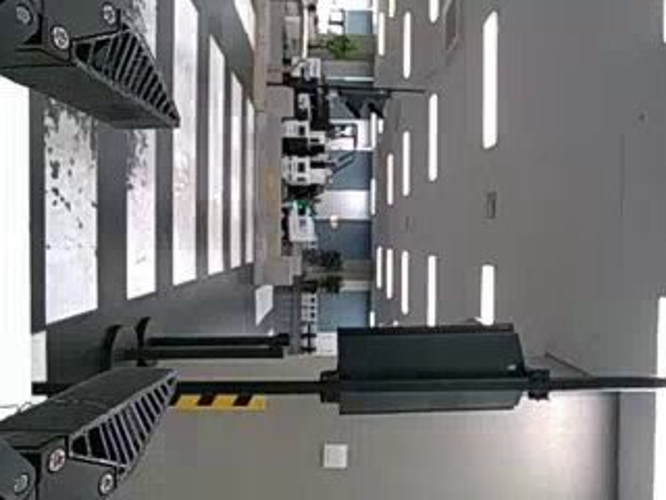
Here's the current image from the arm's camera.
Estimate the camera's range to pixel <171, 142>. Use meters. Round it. 3.21 m
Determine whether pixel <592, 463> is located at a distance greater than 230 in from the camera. no
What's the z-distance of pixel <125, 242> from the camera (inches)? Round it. 99 in
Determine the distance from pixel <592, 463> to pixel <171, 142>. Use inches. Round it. 130 in
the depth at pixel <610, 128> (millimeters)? 2504 mm
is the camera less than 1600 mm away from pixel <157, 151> no
